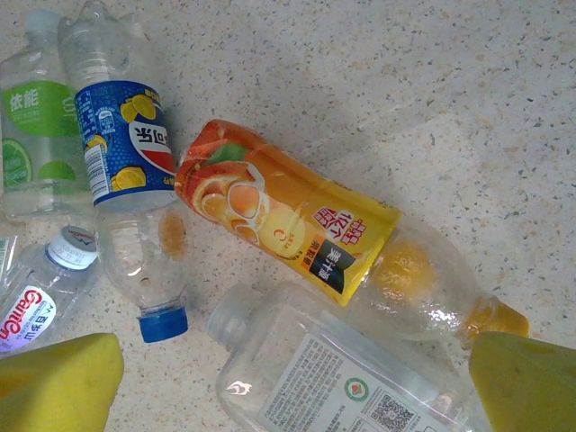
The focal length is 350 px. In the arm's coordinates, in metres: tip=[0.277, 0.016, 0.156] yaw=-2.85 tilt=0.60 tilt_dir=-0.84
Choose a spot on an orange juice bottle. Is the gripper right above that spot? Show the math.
Orange juice bottle: at (399, 279)
Spot straight below the gripper: (343, 300)
Gap right in the image ~ 0.028 m
Gap up in the image ~ 0.010 m
Image right, in the arm's axes = (cos(yaw), sin(yaw)) = (cos(-2.85), sin(-2.85)) = (-0.958, -0.287)
Image up, in the arm's axes = (-sin(yaw), cos(yaw)) = (0.287, -0.958)
Move = gap right * image right + gap up * image up = 0.028 * (-0.958, -0.287) + 0.010 * (0.287, -0.958) = (-0.024, -0.018) m
Goal = tip + move = (0.277, 0.016) + (-0.024, -0.018) = (0.253, -0.002) m
Length of the move = sqrt((-0.024)**2 + (-0.018)**2) = 0.030 m
Lined up (within 0.02 m)? 0.030 >= 0.02, so no
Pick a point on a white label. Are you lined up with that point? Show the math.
White label: at (31, 315)
Spot straight below the gripper: (343, 300)
Gap right in the image ~ -0.225 m
Gap up in the image ~ -0.019 m
Image right, in the arm's axes = (cos(yaw), sin(yaw)) = (cos(-2.85), sin(-2.85)) = (-0.958, -0.287)
Image up, in the arm's axes = (-sin(yaw), cos(yaw)) = (0.287, -0.958)
Move = gap right * image right + gap up * image up = -0.225 * (-0.958, -0.287) + (-0.019) * (0.287, -0.958) = (0.210, 0.083) m
Goal = tip + move = (0.277, 0.016) + (0.210, 0.083) = (0.487, 0.099) m
Length of the move = sqrt(0.210**2 + 0.083**2) = 0.226 m
Lined up (within 0.02 m)? 0.226 >= 0.02, so no
